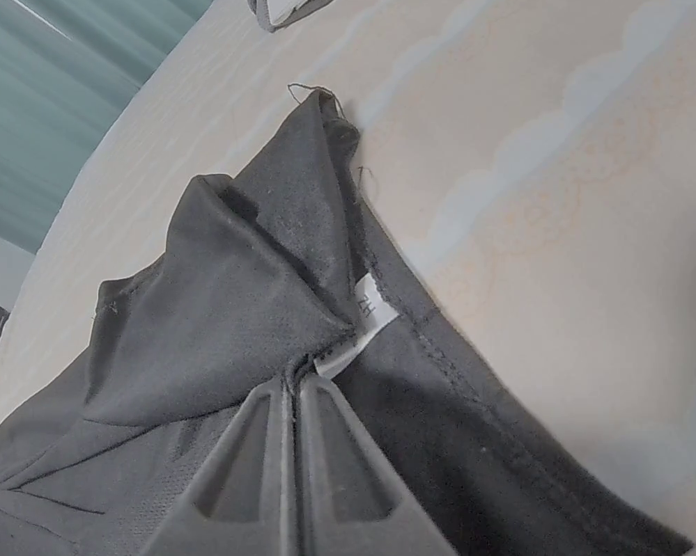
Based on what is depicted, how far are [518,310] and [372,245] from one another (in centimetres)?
4.9

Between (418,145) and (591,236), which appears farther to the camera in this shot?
(418,145)

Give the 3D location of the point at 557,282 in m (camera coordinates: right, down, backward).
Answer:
(0.049, 0.003, -0.082)

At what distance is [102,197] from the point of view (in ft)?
1.62

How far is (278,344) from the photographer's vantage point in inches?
4.11

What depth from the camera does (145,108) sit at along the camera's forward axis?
2.143ft

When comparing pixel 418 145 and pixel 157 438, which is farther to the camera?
pixel 157 438

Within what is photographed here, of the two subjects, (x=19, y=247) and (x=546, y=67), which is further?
(x=19, y=247)

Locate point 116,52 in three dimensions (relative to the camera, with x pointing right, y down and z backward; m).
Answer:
(-0.995, -0.952, -1.155)

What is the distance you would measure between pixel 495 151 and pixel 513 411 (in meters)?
0.07

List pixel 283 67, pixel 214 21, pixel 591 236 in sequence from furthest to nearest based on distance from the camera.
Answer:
pixel 214 21 → pixel 283 67 → pixel 591 236

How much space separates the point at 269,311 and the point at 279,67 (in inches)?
8.22

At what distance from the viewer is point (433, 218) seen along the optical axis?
0.11 m

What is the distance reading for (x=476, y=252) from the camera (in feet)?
0.32

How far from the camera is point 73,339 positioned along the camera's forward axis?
29.1cm

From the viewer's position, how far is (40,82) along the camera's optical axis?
3.704ft

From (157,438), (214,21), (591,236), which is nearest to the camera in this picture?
(591,236)

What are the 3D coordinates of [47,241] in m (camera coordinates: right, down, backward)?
(-0.929, -0.070, -0.888)

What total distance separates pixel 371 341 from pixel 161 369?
0.309 feet

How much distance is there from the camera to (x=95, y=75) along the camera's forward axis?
120.7 cm

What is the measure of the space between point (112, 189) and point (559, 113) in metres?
0.57

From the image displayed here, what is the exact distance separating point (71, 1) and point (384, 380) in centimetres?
177.7

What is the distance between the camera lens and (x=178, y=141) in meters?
0.33
